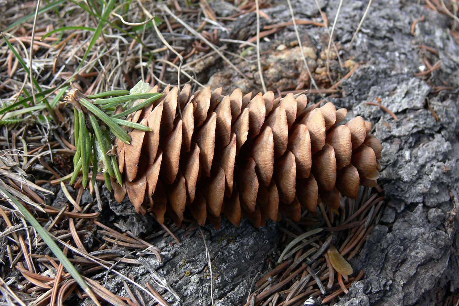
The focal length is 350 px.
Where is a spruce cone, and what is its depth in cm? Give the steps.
Pixel: (243, 156)
Edge pixels: (118, 158), (380, 154)
Apparent size = √((380 - 118)² + (158 - 154)²) = 262 px
Real size ≈ 6.2 cm
Distance from the camera = focal length · real size / apparent size = 350 · 6.2 / 262 = 8.3 cm
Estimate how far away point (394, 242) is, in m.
0.09
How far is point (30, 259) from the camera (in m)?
0.08
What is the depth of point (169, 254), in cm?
8.8
